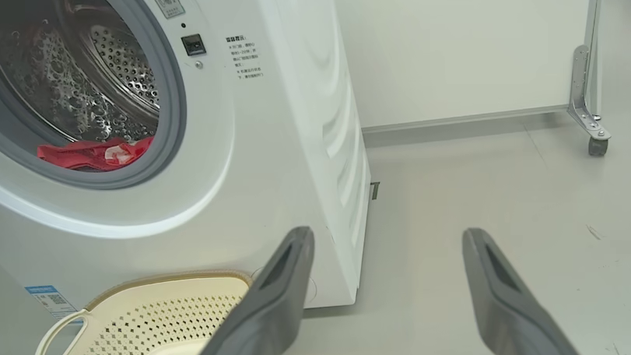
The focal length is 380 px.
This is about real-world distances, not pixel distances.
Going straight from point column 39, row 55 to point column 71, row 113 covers 0.090 m.
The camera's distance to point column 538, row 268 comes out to 0.613 m.
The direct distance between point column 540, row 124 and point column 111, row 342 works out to 1.160 m.
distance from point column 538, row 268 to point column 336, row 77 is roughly 0.509 m
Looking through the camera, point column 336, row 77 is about 0.739 m away.
